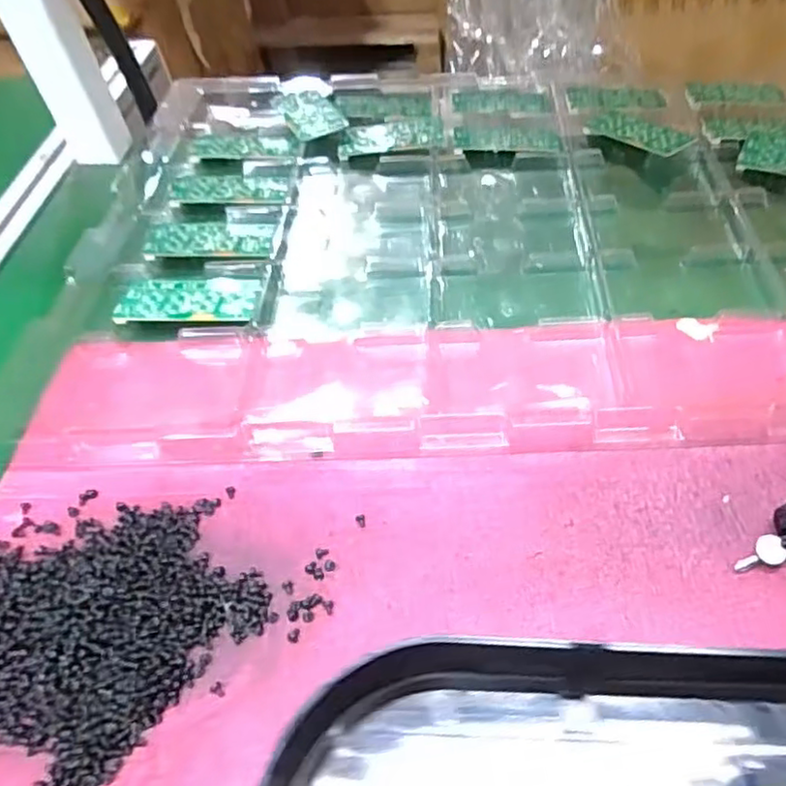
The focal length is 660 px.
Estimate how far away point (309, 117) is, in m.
0.62
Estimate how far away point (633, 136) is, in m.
0.58
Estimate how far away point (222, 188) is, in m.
0.55
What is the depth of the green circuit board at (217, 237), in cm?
50.2
